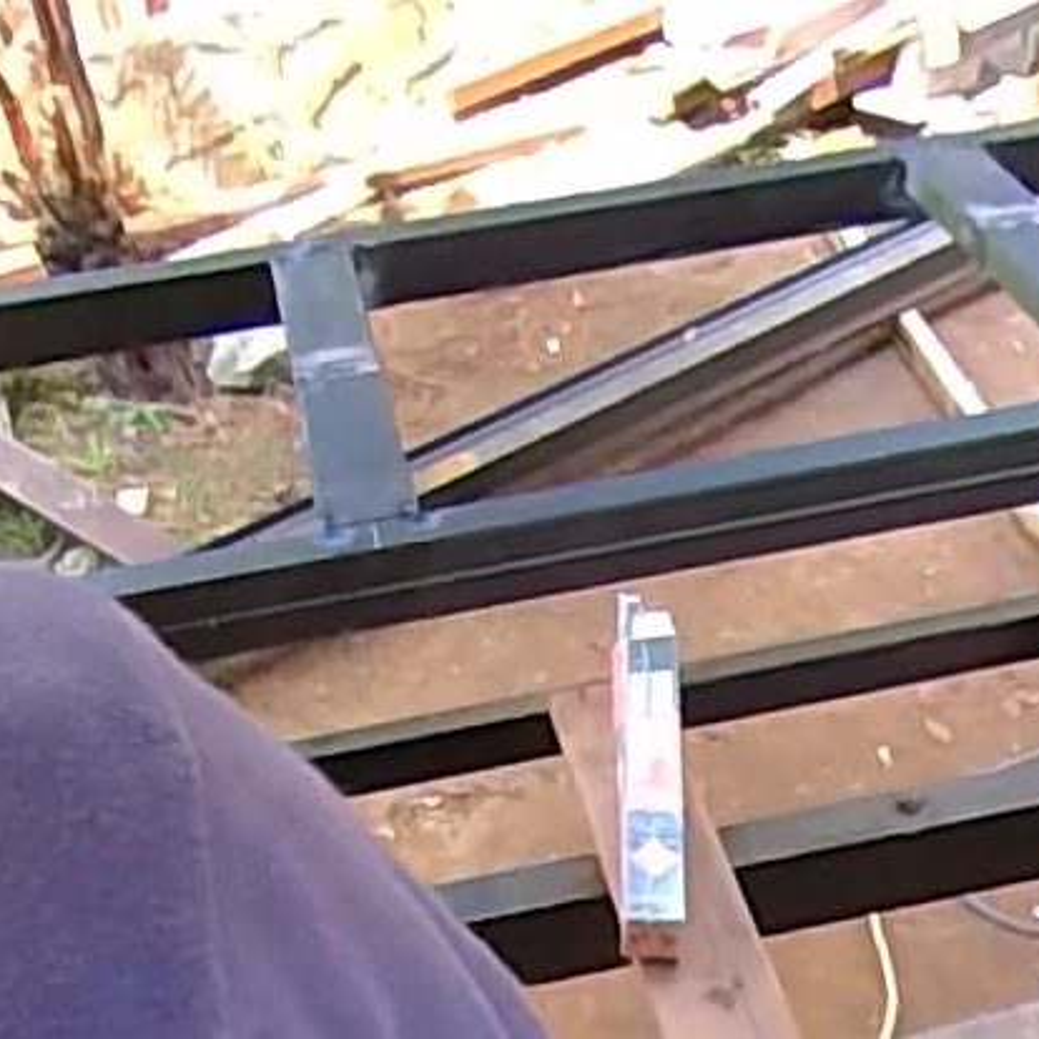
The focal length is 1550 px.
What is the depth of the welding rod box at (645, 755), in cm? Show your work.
Endpoints: (638, 597), (650, 964)
Physical span: about 28.7 cm
Apparent span = sqrt((650 - 638)^2 + (964 - 597)^2) = 367 px
Depth = focal length * physical span / apparent span = 1550 * 28.7 / 367 = 121.2 cm
